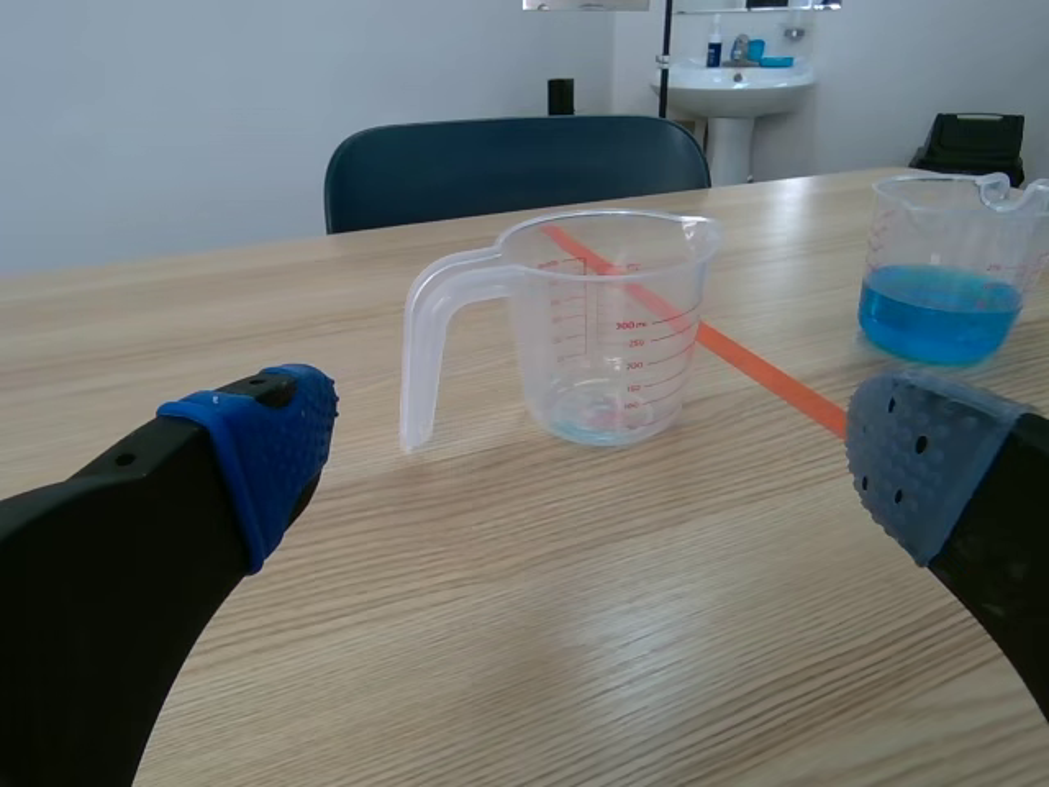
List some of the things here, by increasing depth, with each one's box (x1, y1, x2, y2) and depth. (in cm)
clear plastic measuring cup: [400, 210, 721, 451], 24.2 cm
orange tape strip: [543, 226, 846, 439], 32.4 cm
clear plastic measuring cup: [859, 174, 1049, 364], 33.2 cm
blue liquid: [859, 266, 1023, 364], 34.5 cm
dark blue chair: [325, 116, 710, 234], 68.3 cm
white pedestal sink: [669, 59, 815, 185], 200.9 cm
blue bottle: [706, 15, 723, 67], 203.8 cm
metal faucet: [723, 34, 759, 67], 205.3 cm
black plastic box: [910, 113, 1026, 187], 215.2 cm

